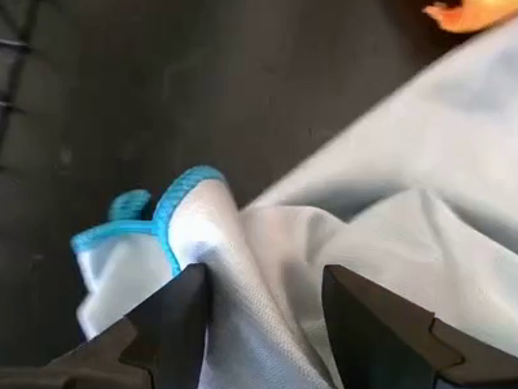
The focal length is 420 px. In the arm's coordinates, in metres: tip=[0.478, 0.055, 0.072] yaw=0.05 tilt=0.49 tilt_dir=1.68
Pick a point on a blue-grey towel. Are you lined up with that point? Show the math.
Blue-grey towel: pixel (262, 310)
Spot straight below the gripper: (266, 282)
Offset right in the image ≈ -0.001 m
Offset up in the image ≈ -0.007 m
Image right, in the arm's axes = (cos(yaw), sin(yaw)) = (cos(0.05), sin(0.05)) = (0.999, 0.050)
Image up, in the arm's axes = (-sin(yaw), cos(yaw)) = (-0.050, 0.999)
Move = offset right × image right + offset up × image up = -0.001 × (0.999, 0.050) + (-0.007) × (-0.050, 0.999) = (-0.001, -0.007) m
New position = tip + move = (0.478, 0.055) + (-0.001, -0.007) = (0.477, 0.048) m
Distance to move = √((-0.001)² + (-0.007)²) = 0.007 m
Lined up (within 0.02 m)? 0.007 < 0.02, so yes
